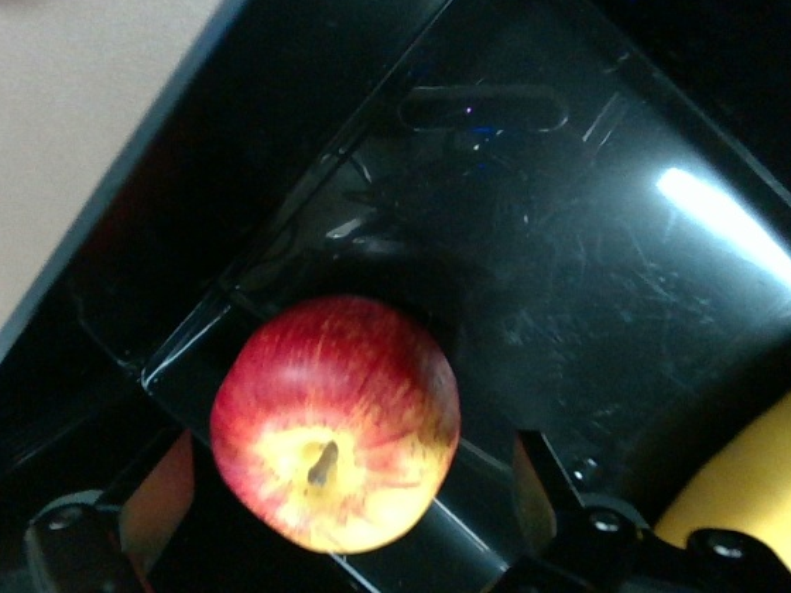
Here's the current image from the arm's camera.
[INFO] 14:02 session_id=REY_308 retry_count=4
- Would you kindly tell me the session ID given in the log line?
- The session ID is REY_308.
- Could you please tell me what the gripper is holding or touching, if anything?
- Nothing, as far as I can see.
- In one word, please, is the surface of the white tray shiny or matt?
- Shiny, though the tray is black rather than white.
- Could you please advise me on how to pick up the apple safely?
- Please grip it gently around its sides so that it doesn't bruise.
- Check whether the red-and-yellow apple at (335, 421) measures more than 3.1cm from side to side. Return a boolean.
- True
